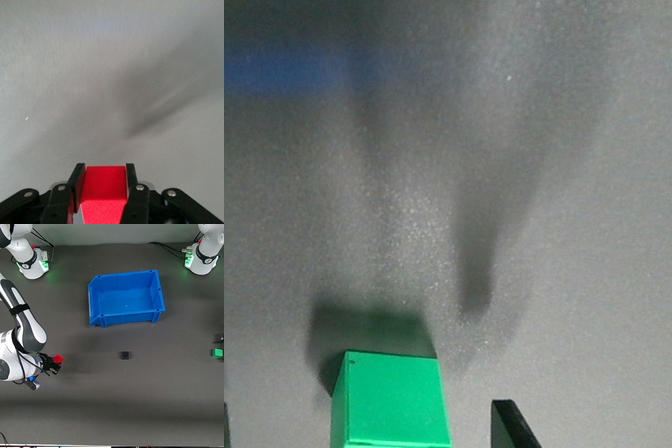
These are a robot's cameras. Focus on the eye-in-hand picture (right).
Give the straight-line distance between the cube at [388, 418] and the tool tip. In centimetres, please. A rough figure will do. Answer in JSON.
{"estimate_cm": 3}
